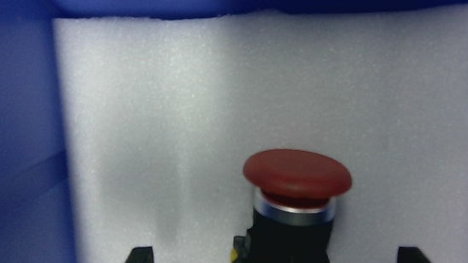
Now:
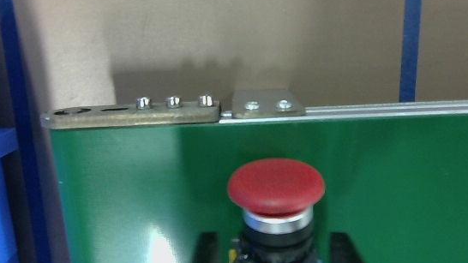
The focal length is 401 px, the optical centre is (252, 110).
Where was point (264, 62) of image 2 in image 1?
out of view
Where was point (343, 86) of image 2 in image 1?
out of view
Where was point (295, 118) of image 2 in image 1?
out of view
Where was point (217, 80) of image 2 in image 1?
out of view
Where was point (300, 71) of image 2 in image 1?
out of view
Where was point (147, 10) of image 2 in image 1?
out of view
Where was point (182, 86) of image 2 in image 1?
out of view
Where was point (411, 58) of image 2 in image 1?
out of view
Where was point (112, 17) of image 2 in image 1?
out of view
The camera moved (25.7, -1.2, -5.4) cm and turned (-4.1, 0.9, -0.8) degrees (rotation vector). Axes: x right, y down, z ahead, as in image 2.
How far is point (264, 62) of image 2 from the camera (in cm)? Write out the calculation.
Same point in image 1: out of view, so can't triangulate
Depth: about 25.0 cm
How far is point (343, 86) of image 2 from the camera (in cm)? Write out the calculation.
Same point in image 1: out of view, so can't triangulate
Depth: about 25.5 cm
